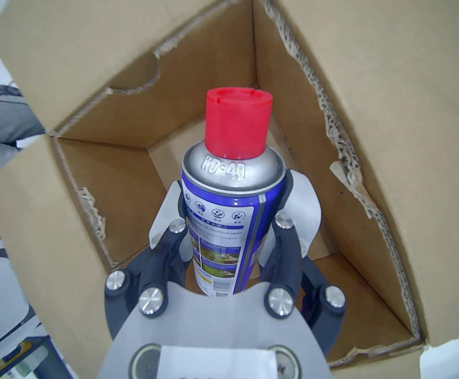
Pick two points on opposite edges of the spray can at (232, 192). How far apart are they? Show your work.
True span ≈ 5.5 cm
Endpoints: (183, 192), (281, 192)
Span in the image = 281 - 183 = 98 px
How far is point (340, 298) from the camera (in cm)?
6.4
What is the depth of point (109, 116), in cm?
17.5
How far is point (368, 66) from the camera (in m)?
0.098
